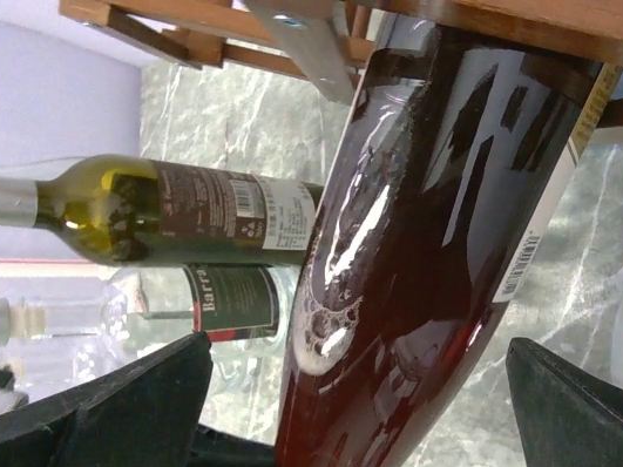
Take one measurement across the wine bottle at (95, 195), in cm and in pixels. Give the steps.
True size ≈ 6.5 cm
Edge pixels: (88, 259), (100, 156)
Size in the image = √((100 - 88)² + (259 - 156)²) = 104 px
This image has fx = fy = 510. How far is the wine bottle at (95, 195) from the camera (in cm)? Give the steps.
Distance = focal length · true size / size in the image = 510 · 6.5 / 104 = 31.9 cm
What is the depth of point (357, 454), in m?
0.19
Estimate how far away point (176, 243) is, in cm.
34.0
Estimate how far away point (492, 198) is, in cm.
14.2
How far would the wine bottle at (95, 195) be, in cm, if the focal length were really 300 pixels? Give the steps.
Distance = focal length · true size / size in the image = 300 · 6.5 / 104 = 18.8 cm
